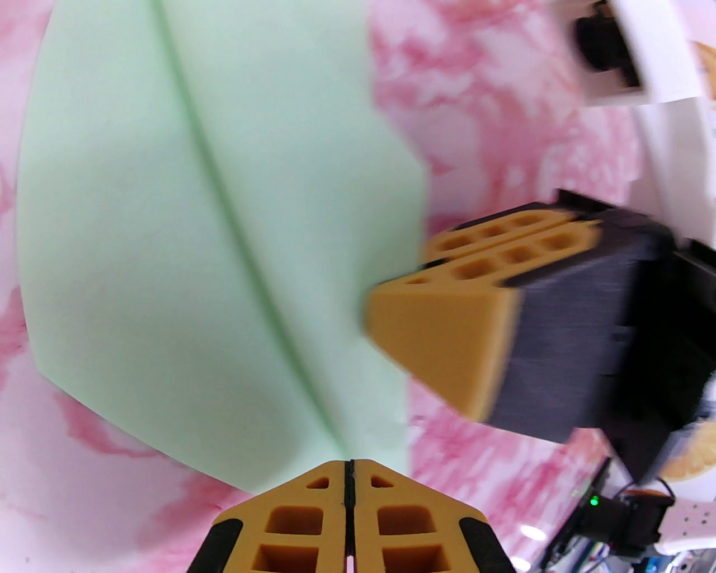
Estimate the camera's range to the paper seen at (195,252).

0.082 m

Estimate the camera's range to the spot at pixel (151,291).

0.076 m

Estimate the camera's range to the spot at pixel (218,482).

0.088 m

Estimate the camera's range to the spot at pixel (455,318).

0.081 m

Estimate the camera's range to the spot at pixel (210,170).

0.082 m

Estimate the camera's range to the spot at pixel (564,142).

0.200 m

does the camera sit more than 0.3 m from the spot at pixel (492,163)

No

how far away is the spot at pixel (205,323) from the camera in this shot

0.085 m

